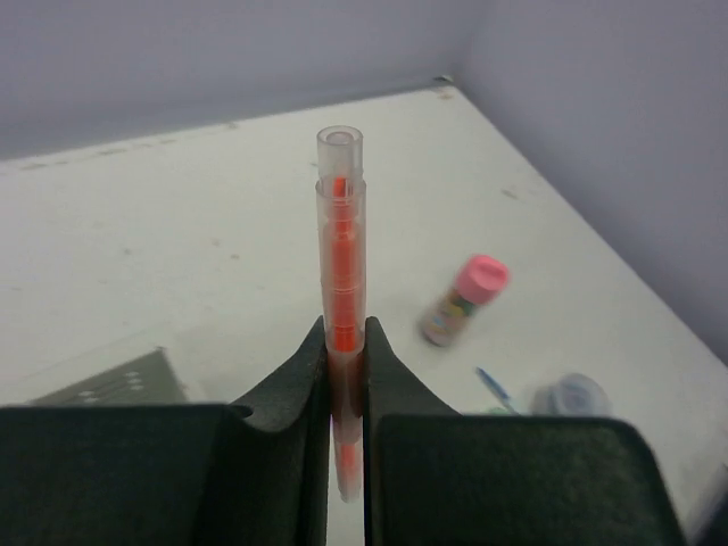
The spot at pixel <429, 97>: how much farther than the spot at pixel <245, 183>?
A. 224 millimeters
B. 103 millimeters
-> A.
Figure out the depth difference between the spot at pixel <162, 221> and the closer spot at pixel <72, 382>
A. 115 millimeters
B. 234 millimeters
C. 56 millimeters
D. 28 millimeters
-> B.
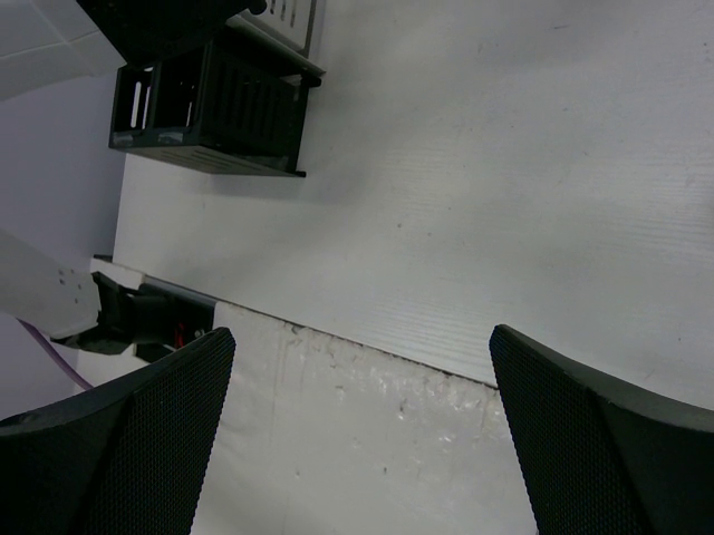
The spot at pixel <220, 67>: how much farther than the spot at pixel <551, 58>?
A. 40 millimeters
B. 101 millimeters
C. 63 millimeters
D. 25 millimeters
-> C.
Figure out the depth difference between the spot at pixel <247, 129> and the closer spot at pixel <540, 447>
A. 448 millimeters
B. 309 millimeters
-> B.
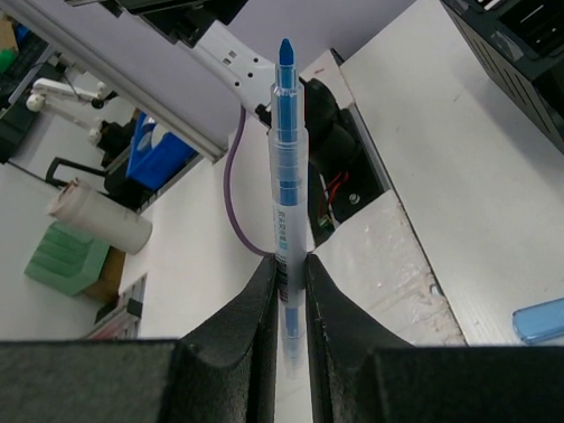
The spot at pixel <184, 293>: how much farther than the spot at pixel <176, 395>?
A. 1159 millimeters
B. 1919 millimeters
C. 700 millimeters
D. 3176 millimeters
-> C.
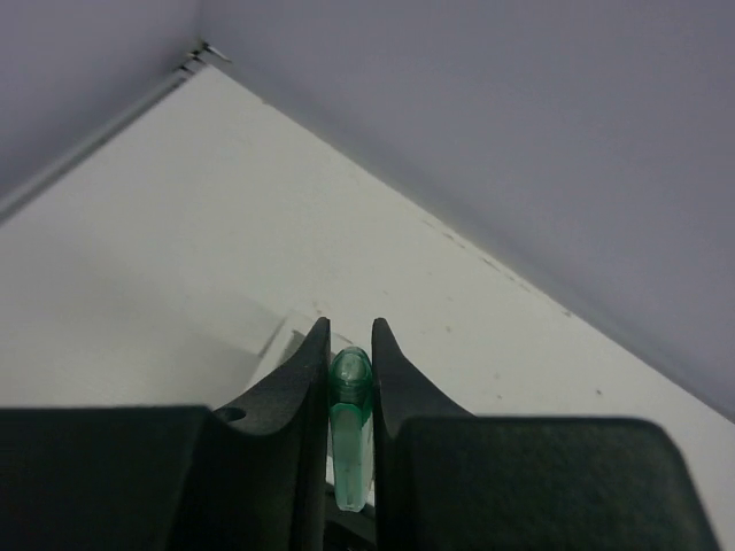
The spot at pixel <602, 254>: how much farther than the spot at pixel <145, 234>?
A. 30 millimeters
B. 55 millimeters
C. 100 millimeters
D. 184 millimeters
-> D.
